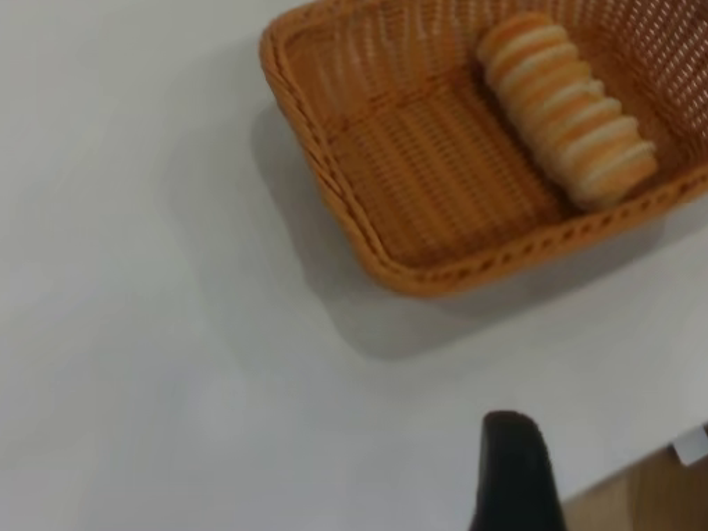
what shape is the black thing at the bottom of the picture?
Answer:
it's long and narrow with a rounded tip.
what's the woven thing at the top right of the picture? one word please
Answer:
basket
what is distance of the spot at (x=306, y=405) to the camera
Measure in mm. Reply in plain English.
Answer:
It's roughly 480 mm from the lens.
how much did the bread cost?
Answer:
i can't tell what it cost from the photo.
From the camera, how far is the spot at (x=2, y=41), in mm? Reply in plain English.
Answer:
Depth: 586 mm.
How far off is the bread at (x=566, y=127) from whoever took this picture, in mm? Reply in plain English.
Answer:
Maybe 508 mm.
